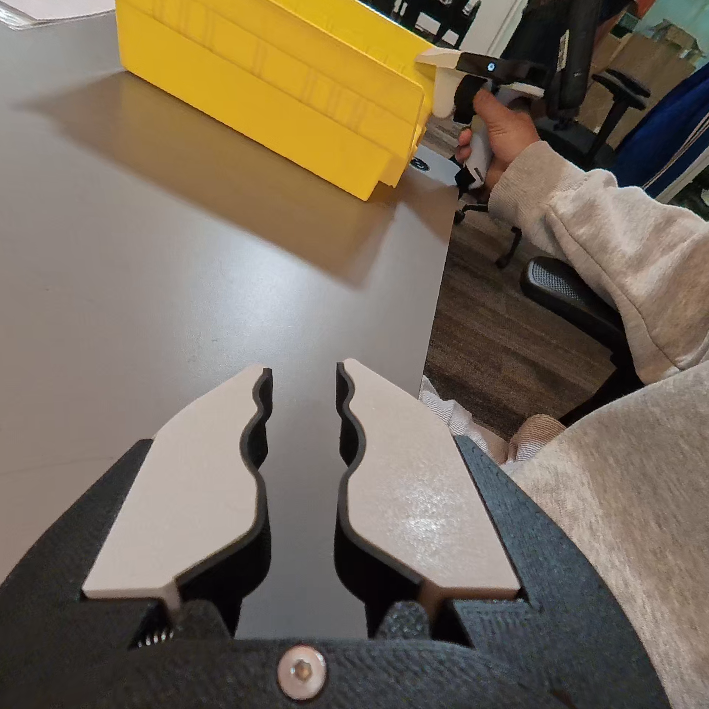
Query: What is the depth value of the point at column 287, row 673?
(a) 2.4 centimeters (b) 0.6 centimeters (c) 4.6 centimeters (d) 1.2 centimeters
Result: c
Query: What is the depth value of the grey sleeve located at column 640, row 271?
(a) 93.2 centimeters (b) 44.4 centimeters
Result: b
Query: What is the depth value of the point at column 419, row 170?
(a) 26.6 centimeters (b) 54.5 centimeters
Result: b
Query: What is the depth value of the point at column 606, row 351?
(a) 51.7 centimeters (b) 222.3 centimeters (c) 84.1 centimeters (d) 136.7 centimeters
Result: b
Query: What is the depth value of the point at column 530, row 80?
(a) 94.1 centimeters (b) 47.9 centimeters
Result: b
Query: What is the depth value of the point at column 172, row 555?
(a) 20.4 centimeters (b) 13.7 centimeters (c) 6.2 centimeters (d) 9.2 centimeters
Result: c
